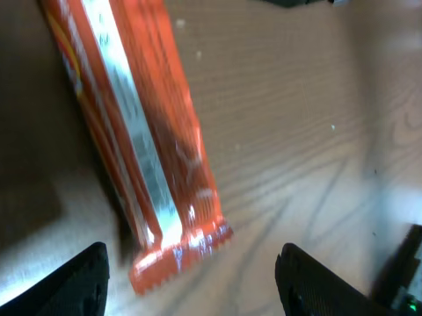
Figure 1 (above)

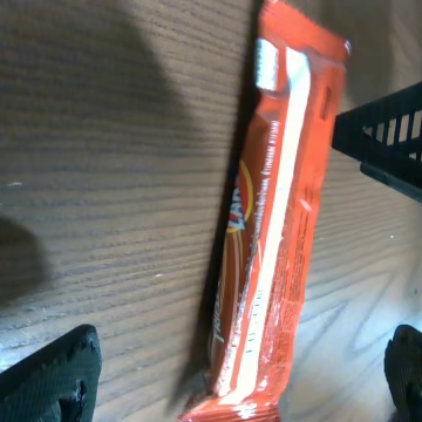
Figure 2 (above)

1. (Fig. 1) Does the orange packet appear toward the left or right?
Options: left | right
left
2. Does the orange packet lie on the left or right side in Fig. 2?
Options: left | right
right
